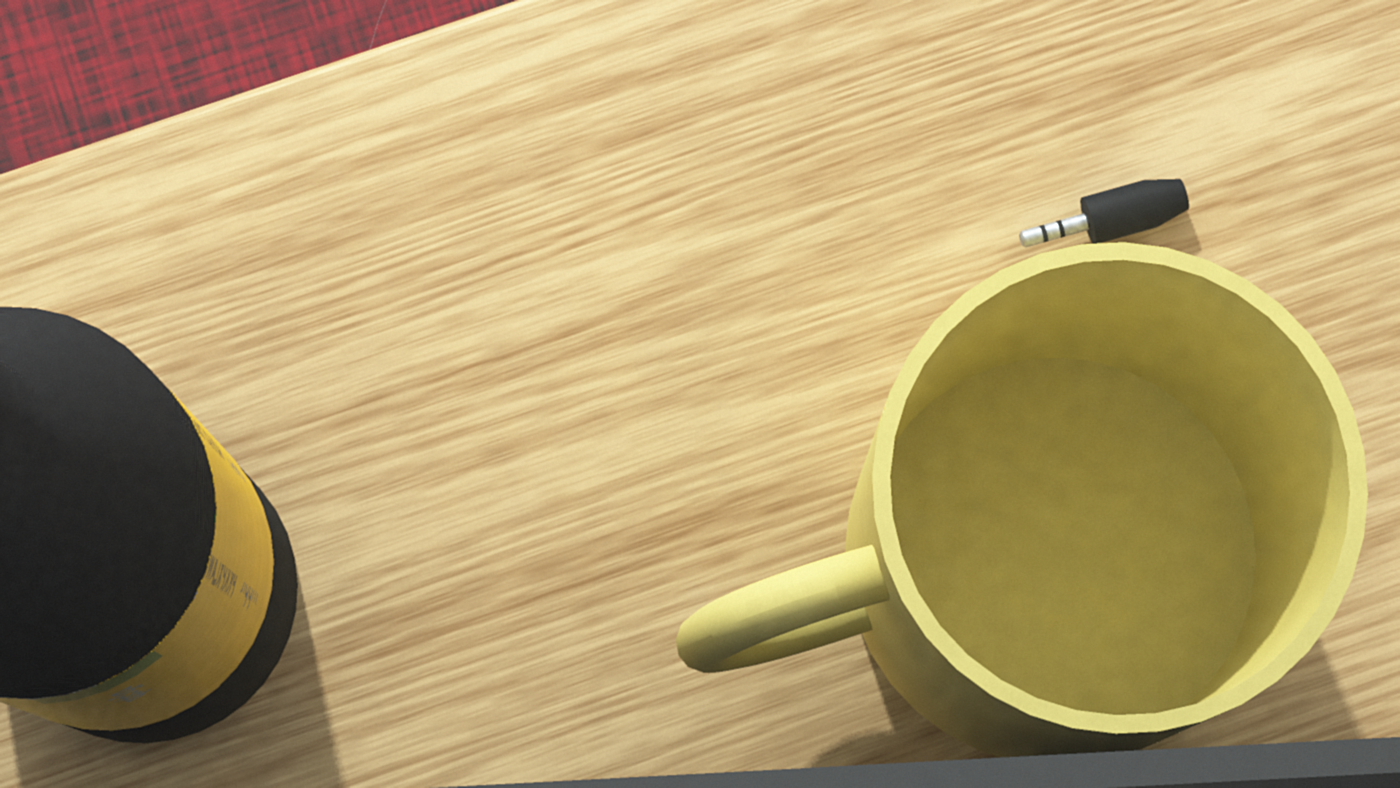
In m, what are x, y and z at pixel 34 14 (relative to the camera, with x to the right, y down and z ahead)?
(-0.303, -0.173, 1.514)

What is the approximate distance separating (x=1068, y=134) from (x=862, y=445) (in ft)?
0.25

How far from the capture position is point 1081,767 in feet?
1.41

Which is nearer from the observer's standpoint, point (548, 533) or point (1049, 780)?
point (1049, 780)

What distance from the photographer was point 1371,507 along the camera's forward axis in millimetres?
658

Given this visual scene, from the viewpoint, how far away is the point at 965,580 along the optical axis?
651 millimetres

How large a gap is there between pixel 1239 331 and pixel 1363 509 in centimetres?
4.3

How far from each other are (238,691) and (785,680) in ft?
0.35

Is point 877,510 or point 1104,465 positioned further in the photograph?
point 1104,465

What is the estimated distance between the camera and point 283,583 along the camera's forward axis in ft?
2.07

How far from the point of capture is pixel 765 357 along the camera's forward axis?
663 mm

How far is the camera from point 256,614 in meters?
0.60

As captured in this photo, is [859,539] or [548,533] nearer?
[859,539]

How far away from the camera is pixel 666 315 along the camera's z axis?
0.66 metres

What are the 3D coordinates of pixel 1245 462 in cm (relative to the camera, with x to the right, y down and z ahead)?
(10.5, 1.3, 64.3)

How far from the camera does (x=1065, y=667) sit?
649mm

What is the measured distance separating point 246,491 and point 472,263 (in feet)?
0.30

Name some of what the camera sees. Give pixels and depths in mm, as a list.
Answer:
- mug [1083,510]: 654 mm
